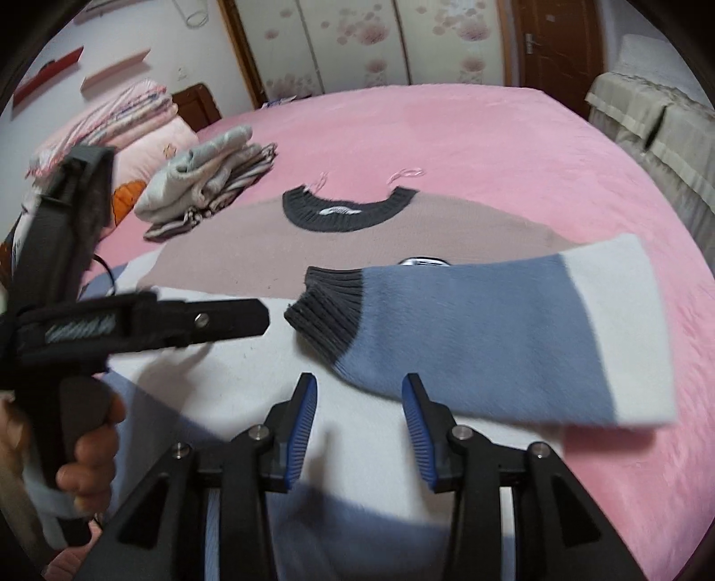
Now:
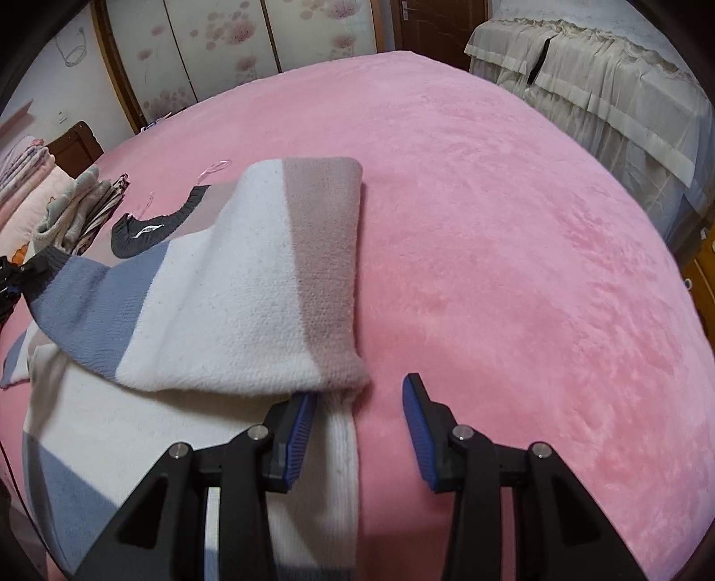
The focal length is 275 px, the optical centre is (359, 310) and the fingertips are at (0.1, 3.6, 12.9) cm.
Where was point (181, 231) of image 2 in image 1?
[390, 225]
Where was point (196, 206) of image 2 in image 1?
[405, 207]
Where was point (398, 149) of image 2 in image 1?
[583, 218]
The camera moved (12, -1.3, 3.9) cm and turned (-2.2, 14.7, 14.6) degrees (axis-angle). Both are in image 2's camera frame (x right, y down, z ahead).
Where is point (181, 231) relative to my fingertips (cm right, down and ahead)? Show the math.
In image 1: (390, 225)
Lens distortion: too large to triangulate
Depth by eye ≈ 21.9 cm
Right of the camera ≈ -17.4 cm
Down from the camera ≈ -7.7 cm
Offset = (right, down, depth) - fingertips = (-17.4, -7.7, 21.9) - (0.1, 3.6, 12.9) = (-17.5, -11.3, 9.0) cm
Is that point where the fingertips would close? no
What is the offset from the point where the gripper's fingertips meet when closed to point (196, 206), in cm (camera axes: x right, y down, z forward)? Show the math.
In image 1: (405, 207)
Lens distortion: too large to triangulate
Depth by eye ≈ 23.8 cm
Right of the camera ≈ -17.2 cm
Down from the camera ≈ -11.0 cm
Offset = (right, down, depth) - fingertips = (-17.2, -11.0, 23.8) - (0.1, 3.6, 12.9) = (-17.3, -14.6, 10.9) cm
Is that point where the fingertips would close? no
